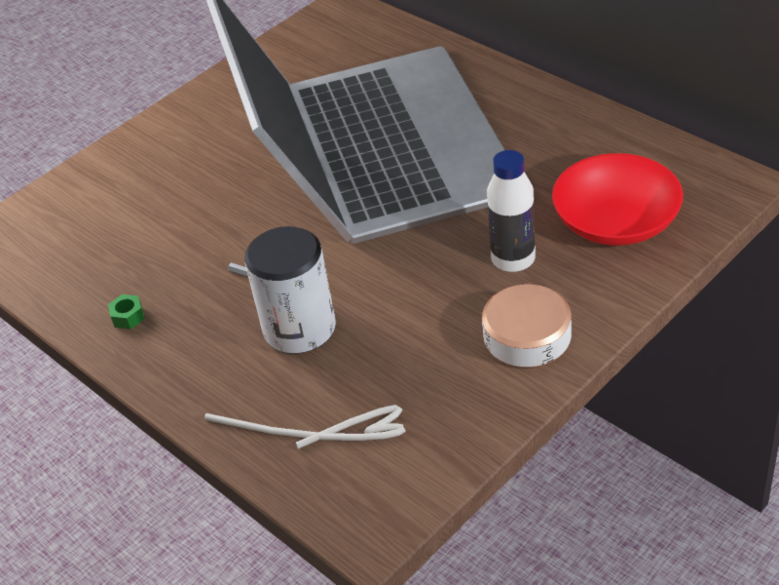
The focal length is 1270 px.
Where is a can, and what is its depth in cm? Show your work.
Location: (290, 289)
Edge pixels: (276, 228), (307, 351)
Span in the image = √((307 - 276)² + (351 - 228)²) = 127 px
Real span ≈ 12.5 cm
Distance = focal length × real span / span in the image = 1270 × 12.5 / 127 = 125.0 cm
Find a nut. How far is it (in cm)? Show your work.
Location: (124, 306)
Edge pixels: (111, 316), (141, 307)
Span in the image = √((141 - 111)² + (316 - 307)²) = 31 px
Real span ≈ 3.1 cm
Distance = focal length × real span / span in the image = 1270 × 3.1 / 31 = 127.0 cm
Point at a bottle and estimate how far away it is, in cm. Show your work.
Location: (510, 214)
Edge pixels: (488, 211), (533, 210)
Span in the image = √((533 - 488)² + (211 - 210)²) = 45 px
Real span ≈ 4.4 cm
Distance = focal length × real span / span in the image = 1270 × 4.4 / 45 = 124.2 cm
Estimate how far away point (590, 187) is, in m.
1.369
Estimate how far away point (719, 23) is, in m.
1.358
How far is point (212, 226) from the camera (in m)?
1.407
